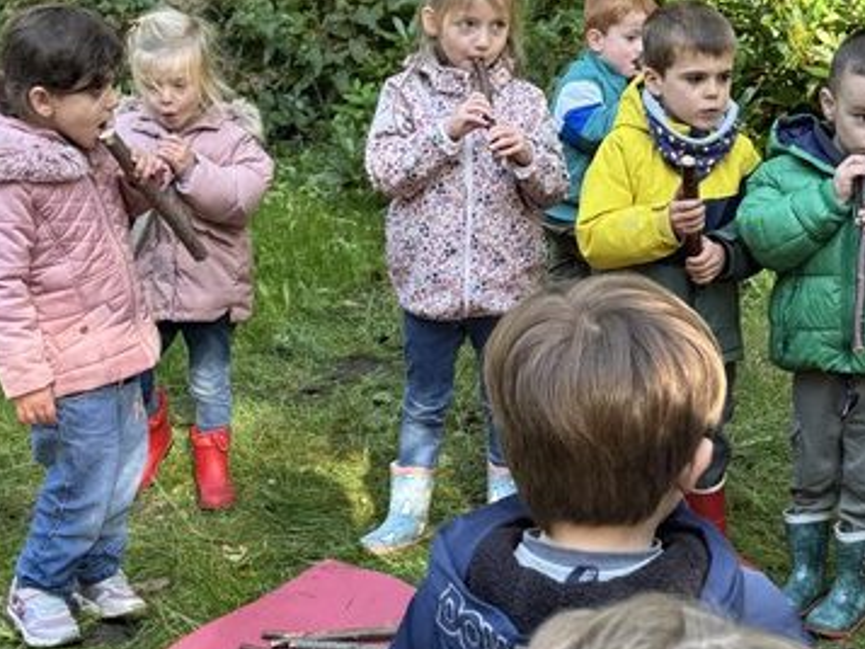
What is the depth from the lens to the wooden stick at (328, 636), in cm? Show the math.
Opposite edges: (261, 638), (394, 635)
Real size parallel to the image plane ≈ 36.4 cm
Apparent size = sqrt((394 - 261)^2 + (638 - 635)^2) = 133 px
Focal length ≈ 1470 px
Distance = focal length * real size / apparent size = 1470 * 36.4 / 133 = 402.3 cm
